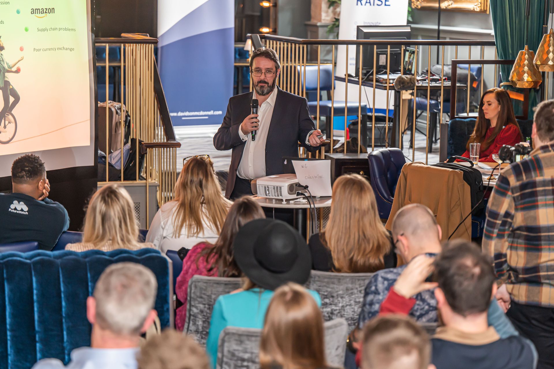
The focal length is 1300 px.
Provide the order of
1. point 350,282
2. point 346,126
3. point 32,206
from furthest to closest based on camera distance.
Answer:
1. point 346,126
2. point 32,206
3. point 350,282

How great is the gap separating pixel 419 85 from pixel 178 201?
876 centimetres

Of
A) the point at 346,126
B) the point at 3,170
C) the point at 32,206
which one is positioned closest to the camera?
the point at 32,206

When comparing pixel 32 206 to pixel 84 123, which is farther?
pixel 84 123

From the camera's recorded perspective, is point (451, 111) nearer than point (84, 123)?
No

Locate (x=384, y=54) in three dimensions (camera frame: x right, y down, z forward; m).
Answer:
(1.31, -1.58, 15.87)

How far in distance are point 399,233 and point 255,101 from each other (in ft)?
12.0

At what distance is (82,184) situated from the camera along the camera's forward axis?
1015 centimetres

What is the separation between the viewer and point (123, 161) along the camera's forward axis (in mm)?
10352

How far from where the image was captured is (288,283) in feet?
11.7

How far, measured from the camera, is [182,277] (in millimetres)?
5369

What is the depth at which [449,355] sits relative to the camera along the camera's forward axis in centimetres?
337

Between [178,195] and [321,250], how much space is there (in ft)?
4.64

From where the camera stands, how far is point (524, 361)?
3438mm

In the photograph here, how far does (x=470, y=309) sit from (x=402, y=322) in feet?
1.91

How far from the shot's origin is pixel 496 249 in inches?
201

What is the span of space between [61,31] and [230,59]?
321 inches

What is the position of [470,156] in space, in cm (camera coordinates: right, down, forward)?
(141, -20, 950)

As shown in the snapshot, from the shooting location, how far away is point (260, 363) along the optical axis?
11.0 feet

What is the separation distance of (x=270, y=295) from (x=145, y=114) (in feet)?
22.2

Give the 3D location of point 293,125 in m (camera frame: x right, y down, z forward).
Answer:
(0.11, -0.39, 8.61)

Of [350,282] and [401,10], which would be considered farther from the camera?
[401,10]

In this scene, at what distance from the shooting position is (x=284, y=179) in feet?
24.9
